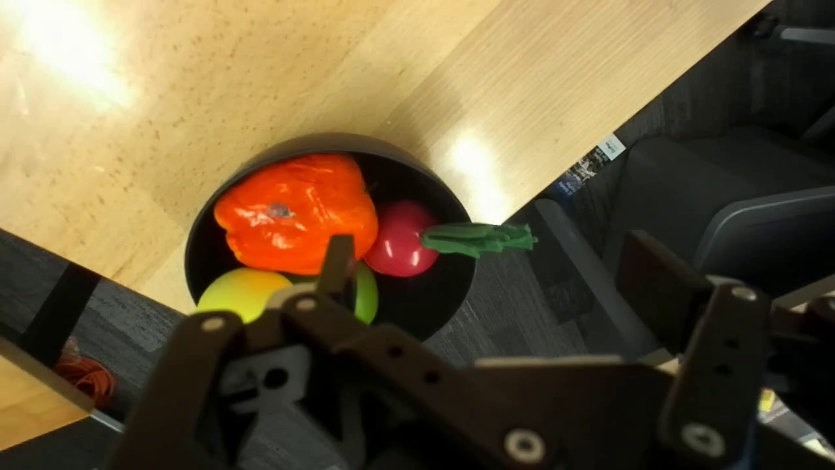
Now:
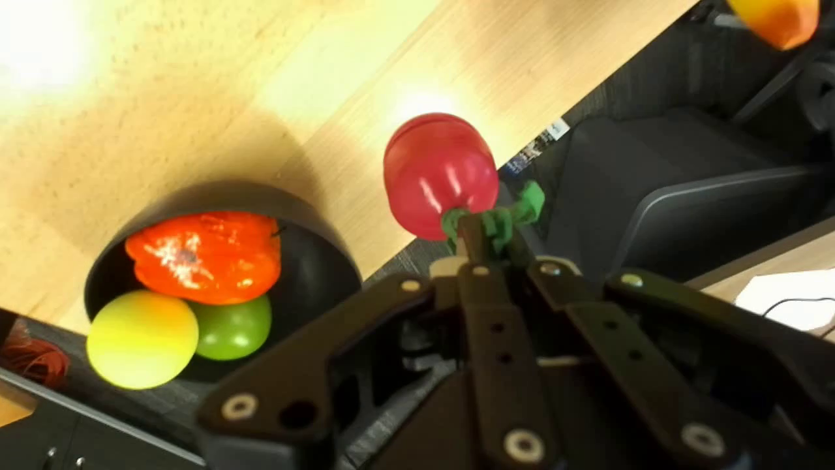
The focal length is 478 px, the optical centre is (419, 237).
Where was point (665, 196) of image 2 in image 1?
[740, 211]
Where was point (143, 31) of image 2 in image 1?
out of view
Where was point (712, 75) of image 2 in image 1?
[776, 93]
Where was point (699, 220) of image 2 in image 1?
[776, 239]
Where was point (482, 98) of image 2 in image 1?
[611, 35]
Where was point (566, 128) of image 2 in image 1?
[622, 147]
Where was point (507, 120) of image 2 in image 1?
[634, 63]
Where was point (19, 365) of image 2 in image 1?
[70, 381]
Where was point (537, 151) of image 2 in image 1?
[592, 172]
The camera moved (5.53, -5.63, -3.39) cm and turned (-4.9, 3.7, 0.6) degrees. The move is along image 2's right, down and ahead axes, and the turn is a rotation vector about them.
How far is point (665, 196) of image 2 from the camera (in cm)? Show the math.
In image 1: (740, 211)
Lens distortion: small
With the camera's turn undone = (740, 211) rotated by (4.9, -3.7, -0.6) degrees = (699, 168)
Disparity in x = 699 - 665 = 34 px
Pixels from centre = 699 - 419 = 280 px
Depth = (focal length * move right - pixels from centre * move ahead) / disparity = (478 * 5.53 - 280 * (-3.39)) / 34 = (2643.34 - (-949.2)) / 34 = 3592.54 / 34 = 105.7 cm
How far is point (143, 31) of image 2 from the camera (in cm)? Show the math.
In image 1: out of view, so can't triangulate
Depth by eye: about 25.6 cm
